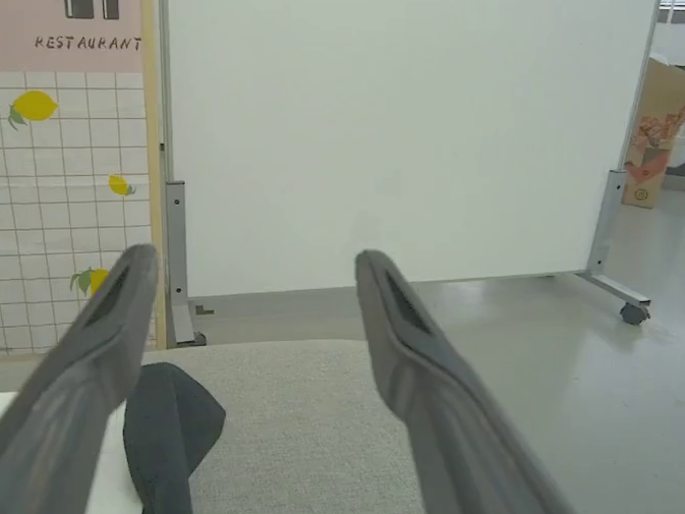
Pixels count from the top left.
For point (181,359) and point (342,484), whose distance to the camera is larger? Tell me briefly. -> Point (181,359), by depth.
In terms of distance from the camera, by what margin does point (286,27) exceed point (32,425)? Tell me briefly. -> Point (286,27) is farther by 37.2 in.
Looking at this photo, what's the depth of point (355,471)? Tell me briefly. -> The depth is 15.5 in.
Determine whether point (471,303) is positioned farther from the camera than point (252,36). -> yes
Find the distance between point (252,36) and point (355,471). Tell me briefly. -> Estimated: 34.4 in.
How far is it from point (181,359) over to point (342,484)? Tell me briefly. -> I'd say 8.2 in.
